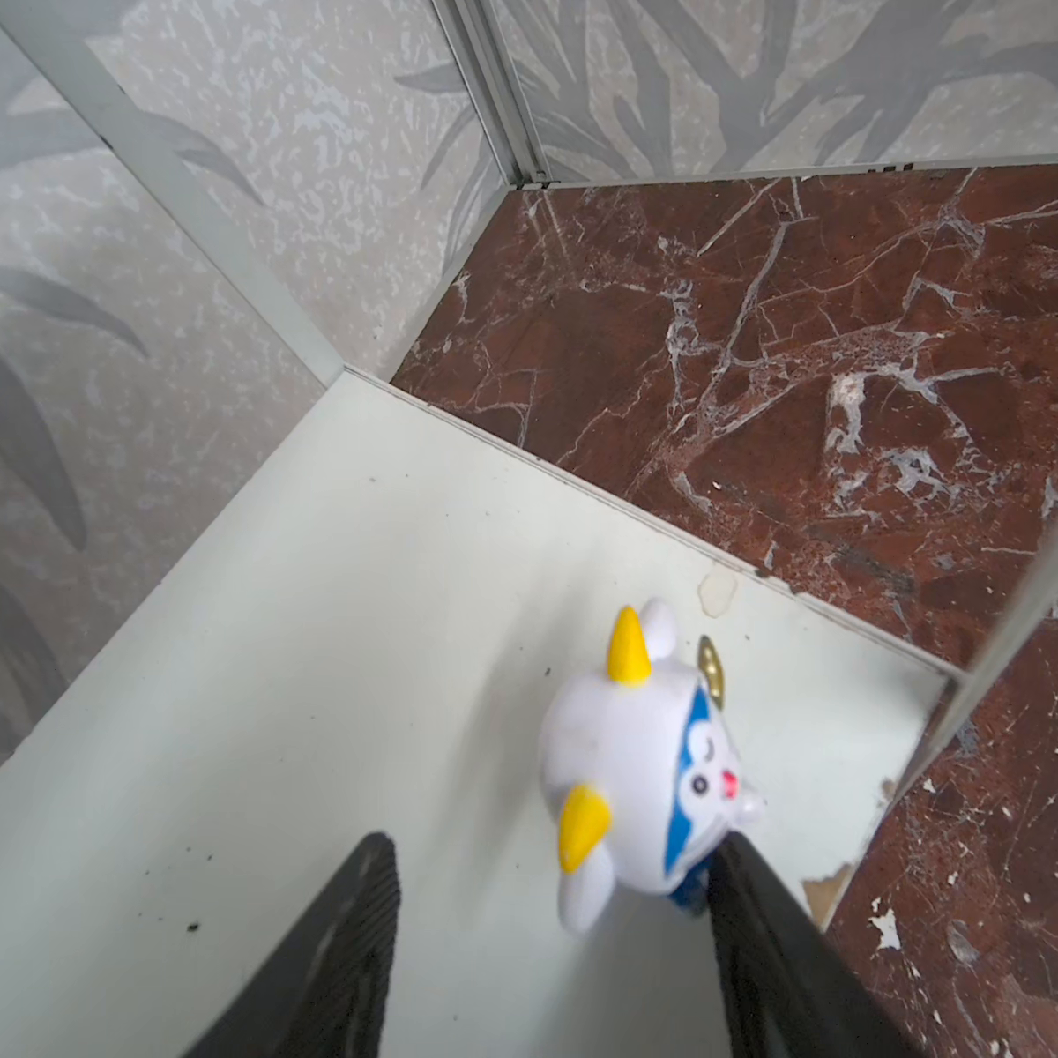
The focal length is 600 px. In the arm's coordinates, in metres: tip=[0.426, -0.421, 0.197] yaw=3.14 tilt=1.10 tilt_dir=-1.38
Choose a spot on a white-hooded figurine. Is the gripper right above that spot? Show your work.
White-hooded figurine: at (648, 795)
Going straight down, the gripper lands at: (716, 921)
Gap right in the image: about 0.022 m (measured parallel to the ground, though from here the point appears left of the landing spot)
Gap up in the image: about 0.004 m
Image right, in the arm's axes = (cos(yaw), sin(yaw)) = (cos(3.14), sin(3.14)) = (-1.000, 0.002)
Image up, in the arm's axes = (-sin(yaw), cos(yaw)) = (-0.002, -1.000)
Move = gap right * image right + gap up * image up = 0.022 * (-1.000, 0.002) + 0.004 * (-0.002, -1.000) = (-0.022, -0.004) m
New position = tip + move = (0.426, -0.421) + (-0.022, -0.004) = (0.404, -0.425) m
Length of the move = sqrt((-0.022)^2 + (-0.004)^2) = 0.022 m
Lined up (within 0.02 m)? 0.022 >= 0.02, so no
